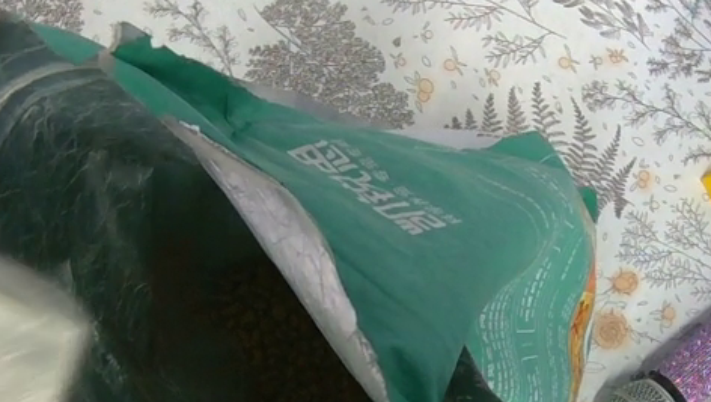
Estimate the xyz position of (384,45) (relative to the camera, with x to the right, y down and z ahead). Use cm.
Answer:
(2.3, -11.0, 47.9)

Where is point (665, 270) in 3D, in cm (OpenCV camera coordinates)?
(24.2, 5.3, 48.2)

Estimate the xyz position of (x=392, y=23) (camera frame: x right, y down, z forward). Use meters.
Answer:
(0.028, -0.126, 0.481)

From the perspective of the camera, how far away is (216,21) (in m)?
0.47

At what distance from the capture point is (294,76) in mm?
473

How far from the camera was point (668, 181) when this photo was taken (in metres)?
0.49

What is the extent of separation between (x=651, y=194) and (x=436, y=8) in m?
0.22

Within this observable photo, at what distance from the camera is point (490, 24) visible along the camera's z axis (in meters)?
0.49

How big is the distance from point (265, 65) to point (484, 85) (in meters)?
0.16

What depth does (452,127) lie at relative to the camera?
478 mm

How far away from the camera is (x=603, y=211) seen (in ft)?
1.58

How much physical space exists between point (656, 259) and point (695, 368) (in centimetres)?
8.8

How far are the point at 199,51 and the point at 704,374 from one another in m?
0.42

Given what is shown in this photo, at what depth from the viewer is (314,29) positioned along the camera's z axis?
476 millimetres

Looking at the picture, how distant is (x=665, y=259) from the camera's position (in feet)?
1.58

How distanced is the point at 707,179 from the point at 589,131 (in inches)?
4.08

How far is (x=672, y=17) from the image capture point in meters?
0.50

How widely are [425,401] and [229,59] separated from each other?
0.41 m
